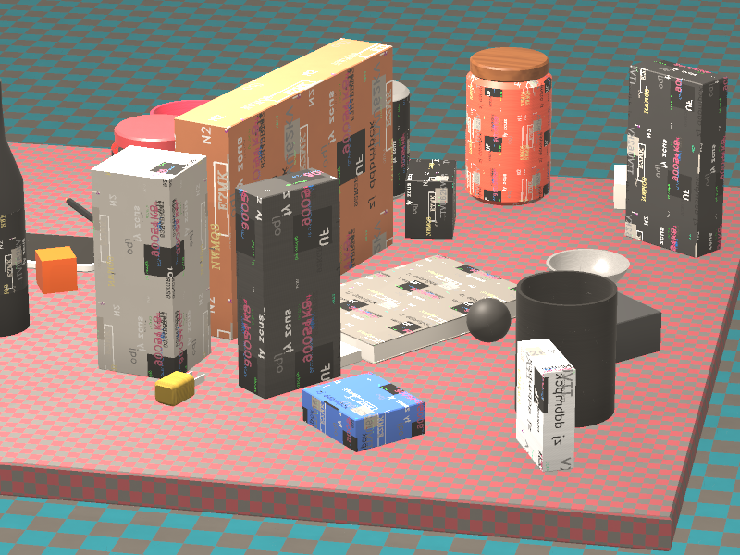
Looking through the camera, the point at (x=67, y=239) is about 2.97 m away.
Along the camera's viewing axis, the ball at (x=488, y=320) is 2.71 m out.
The distance between the lens and the plug at (x=177, y=388) is 2.60 m.
